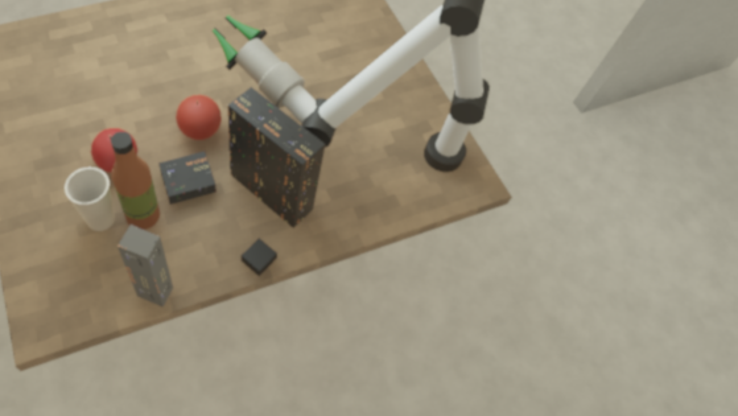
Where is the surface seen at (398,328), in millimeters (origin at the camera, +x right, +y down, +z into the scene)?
(74, 323, 1767)

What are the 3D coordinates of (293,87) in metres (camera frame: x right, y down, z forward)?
(-0.124, -0.199, 1.037)

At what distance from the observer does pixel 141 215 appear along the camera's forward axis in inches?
40.07

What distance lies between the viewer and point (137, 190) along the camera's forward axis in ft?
3.117

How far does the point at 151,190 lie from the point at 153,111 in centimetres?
25.9

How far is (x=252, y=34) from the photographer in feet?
3.458

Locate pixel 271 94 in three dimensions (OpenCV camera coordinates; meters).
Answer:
(-0.162, -0.188, 1.037)

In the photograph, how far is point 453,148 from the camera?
117.5 cm

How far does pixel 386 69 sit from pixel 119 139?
410 mm

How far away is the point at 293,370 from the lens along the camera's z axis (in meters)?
1.661

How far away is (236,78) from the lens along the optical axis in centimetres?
124.8

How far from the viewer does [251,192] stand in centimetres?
112.7

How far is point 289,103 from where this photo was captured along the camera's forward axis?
3.411 feet

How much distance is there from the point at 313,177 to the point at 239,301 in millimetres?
814

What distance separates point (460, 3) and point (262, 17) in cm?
58.5

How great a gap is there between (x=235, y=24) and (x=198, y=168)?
0.260 m

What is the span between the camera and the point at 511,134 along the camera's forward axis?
7.067 feet
